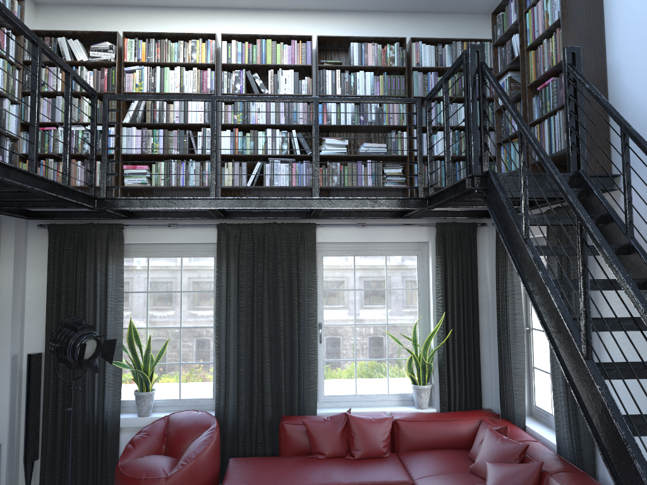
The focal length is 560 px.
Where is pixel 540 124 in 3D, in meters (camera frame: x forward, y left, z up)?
(3.99, -1.55, 0.68)

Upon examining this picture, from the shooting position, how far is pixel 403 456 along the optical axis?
4.78m

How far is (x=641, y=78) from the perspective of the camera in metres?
3.28

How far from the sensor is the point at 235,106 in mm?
5199

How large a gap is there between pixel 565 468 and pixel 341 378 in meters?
2.26

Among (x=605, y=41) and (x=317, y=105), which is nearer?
(x=605, y=41)

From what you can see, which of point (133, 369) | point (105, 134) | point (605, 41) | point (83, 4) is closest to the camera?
point (605, 41)

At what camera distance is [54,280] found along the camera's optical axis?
5097mm

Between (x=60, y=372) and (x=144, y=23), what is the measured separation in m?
3.38

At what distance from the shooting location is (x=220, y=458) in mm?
5112

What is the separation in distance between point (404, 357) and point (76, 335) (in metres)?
3.00

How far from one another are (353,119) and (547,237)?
81.0 inches

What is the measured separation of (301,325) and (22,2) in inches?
143

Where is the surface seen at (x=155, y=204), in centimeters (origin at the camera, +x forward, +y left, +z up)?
(443, 133, 12)

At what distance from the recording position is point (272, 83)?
5.26 meters

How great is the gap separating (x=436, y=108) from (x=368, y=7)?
1.25 meters

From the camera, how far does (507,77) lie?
15.1ft

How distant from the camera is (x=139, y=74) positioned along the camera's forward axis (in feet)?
16.9

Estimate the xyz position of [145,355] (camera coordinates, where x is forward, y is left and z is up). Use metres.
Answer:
(5.05, 1.61, -1.22)

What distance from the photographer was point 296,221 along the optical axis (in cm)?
542

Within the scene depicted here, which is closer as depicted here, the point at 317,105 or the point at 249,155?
the point at 317,105

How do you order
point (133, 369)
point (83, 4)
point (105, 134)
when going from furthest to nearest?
1. point (83, 4)
2. point (133, 369)
3. point (105, 134)

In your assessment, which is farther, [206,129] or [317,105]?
[206,129]
